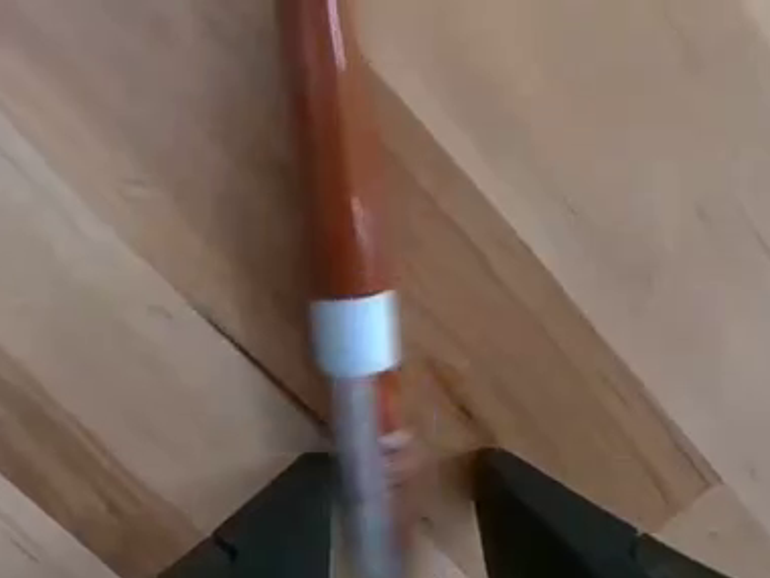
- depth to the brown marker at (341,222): 9 cm
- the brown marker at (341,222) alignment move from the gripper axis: left: 1 cm / up: 4 cm
